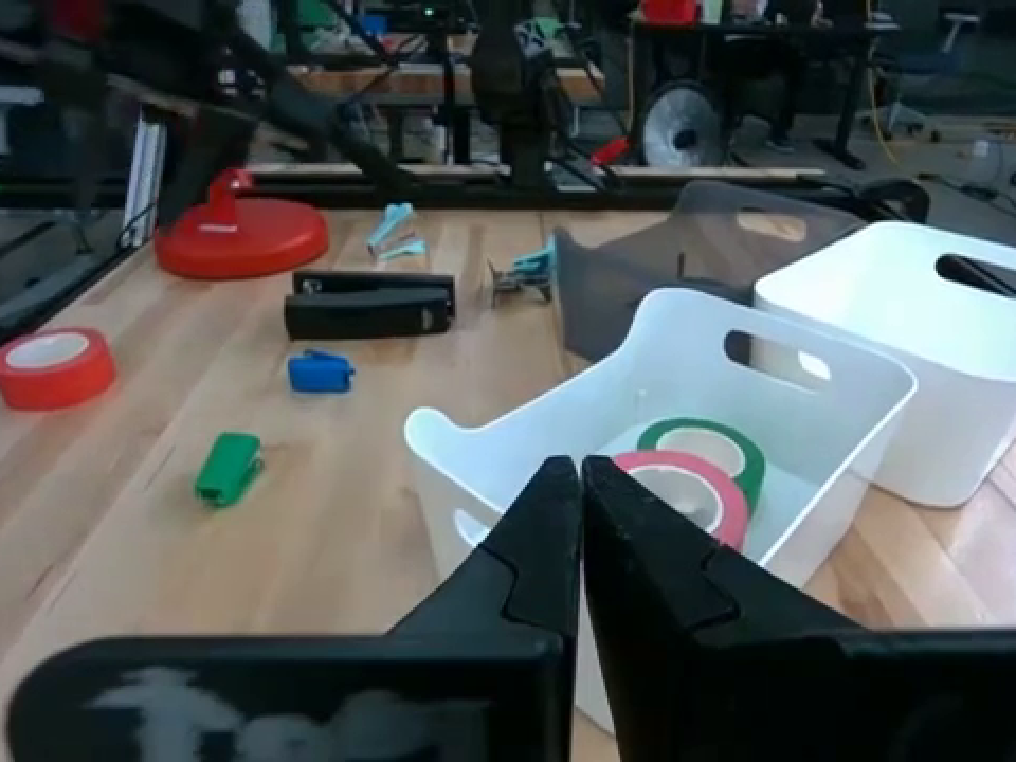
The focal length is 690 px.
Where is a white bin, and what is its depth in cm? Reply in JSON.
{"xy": [985, 341], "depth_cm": 44.7}
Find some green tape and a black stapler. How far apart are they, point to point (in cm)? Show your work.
Green tape: at (680, 432), depth ~ 35.3 cm
Black stapler: at (346, 305), depth ~ 47.3 cm
Offset in the image plane ~ 21.8 cm
Depth offset = 47.3 - 35.3 = 12.0 cm
Total distance = sqrt(offset in the image plane**2 + depth offset**2) = sqrt(21.8**2 + 12.0**2) = 24.9 cm
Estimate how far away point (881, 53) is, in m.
4.13
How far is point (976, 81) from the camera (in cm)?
417.6
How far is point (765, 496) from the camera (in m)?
0.35
